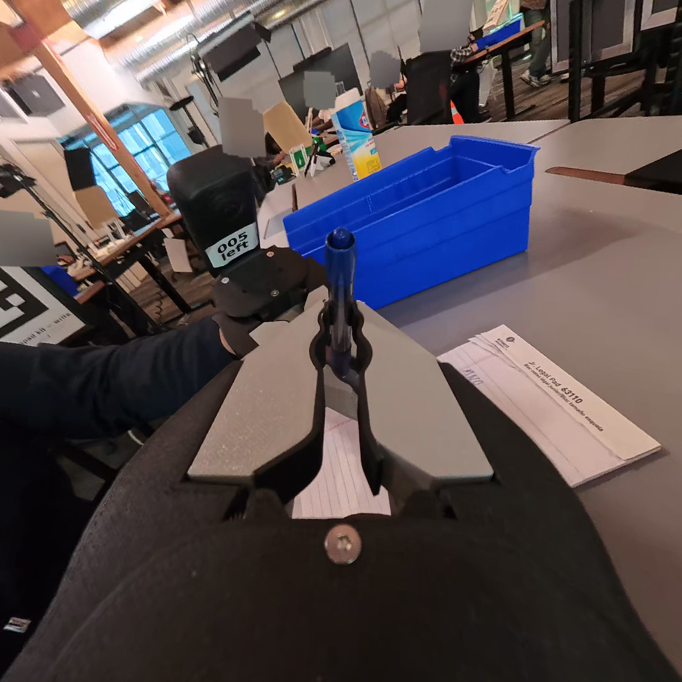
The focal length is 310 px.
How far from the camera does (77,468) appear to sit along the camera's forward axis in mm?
1757

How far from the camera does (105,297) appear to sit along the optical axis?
1791 mm

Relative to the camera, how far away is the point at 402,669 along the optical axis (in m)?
0.039

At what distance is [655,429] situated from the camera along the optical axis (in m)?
0.169

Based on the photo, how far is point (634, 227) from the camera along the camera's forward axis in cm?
29.4

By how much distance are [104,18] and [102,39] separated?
4.824 feet

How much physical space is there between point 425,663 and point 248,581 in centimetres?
2.6

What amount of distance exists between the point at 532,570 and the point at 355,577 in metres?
0.027

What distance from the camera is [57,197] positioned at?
4.174m

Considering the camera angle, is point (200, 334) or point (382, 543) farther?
point (200, 334)

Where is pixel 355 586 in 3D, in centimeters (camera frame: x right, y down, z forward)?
(0.2, 3.6, 4.6)

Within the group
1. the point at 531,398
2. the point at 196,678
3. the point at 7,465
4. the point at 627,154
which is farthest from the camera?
the point at 627,154

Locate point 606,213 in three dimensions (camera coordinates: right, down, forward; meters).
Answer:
(0.285, -0.138, 0.325)

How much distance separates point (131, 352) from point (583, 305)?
0.474 metres

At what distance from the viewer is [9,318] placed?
648 millimetres

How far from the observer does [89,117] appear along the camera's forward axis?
12.862 feet

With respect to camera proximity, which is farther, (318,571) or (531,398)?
(531,398)

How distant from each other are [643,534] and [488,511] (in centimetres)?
14.9

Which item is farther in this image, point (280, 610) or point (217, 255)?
point (217, 255)

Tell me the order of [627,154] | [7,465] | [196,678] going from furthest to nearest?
[627,154], [7,465], [196,678]

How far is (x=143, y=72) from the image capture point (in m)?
4.652

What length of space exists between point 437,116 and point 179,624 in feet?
8.083

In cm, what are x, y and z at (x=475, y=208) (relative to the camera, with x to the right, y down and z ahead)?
(13.0, -13.0, 29.4)
